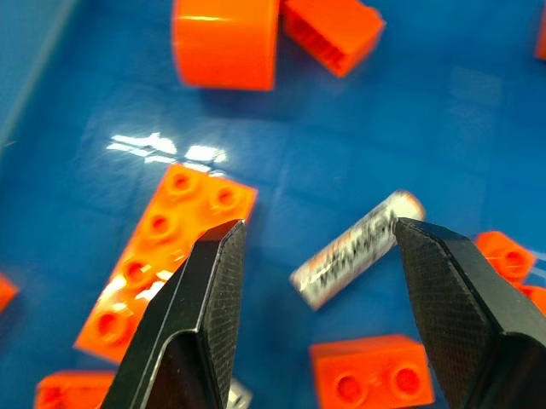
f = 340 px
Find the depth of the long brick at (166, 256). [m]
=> 0.104 metres
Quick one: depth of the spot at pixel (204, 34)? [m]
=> 0.106 metres
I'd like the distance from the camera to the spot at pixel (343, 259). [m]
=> 0.112 metres
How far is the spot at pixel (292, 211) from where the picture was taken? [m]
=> 0.123 metres
